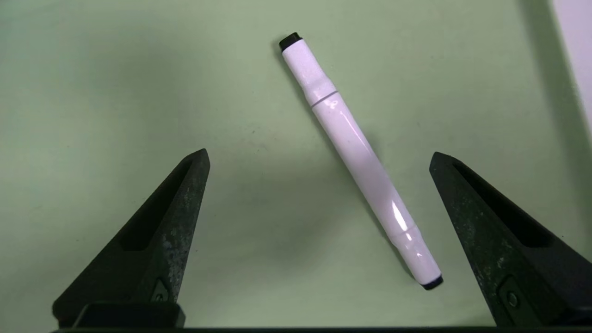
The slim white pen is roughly 1.6 centimeters across.
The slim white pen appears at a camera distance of 15.1 centimeters.
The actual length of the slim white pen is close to 15.0 centimeters.
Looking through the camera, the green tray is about 16.1 centimeters away.
